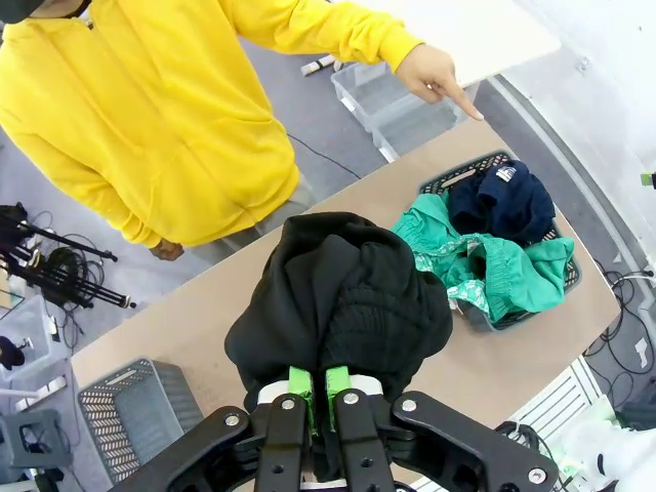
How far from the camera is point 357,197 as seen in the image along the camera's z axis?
2.611ft

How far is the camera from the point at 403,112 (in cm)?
181.0

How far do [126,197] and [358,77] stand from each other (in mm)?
1633

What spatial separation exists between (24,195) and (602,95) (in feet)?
11.805

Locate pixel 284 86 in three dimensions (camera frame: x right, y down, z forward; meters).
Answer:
(-0.254, -0.958, 2.029)

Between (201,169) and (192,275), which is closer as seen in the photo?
(201,169)

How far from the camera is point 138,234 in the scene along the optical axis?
2.394 feet

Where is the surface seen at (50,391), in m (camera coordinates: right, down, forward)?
(-1.552, 0.794, 1.552)

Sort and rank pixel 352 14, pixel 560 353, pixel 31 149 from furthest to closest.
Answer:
1. pixel 560 353
2. pixel 352 14
3. pixel 31 149

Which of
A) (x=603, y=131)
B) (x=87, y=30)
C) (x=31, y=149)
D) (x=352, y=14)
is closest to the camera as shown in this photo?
(x=87, y=30)

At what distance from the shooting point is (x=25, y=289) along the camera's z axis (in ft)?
5.536

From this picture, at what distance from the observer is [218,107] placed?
601 millimetres

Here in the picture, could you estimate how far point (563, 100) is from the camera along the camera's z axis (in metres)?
1.529

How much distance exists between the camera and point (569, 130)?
159.7cm

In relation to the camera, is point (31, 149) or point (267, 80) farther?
point (267, 80)

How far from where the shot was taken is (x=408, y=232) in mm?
618

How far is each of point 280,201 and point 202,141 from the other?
1.003 feet

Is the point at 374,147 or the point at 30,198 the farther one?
the point at 30,198

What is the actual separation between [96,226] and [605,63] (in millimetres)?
2748

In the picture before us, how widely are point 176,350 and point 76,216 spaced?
5.774ft

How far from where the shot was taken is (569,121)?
1565 mm

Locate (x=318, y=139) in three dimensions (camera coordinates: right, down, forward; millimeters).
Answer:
(-49, -575, 1889)

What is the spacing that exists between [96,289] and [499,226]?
160.4 centimetres
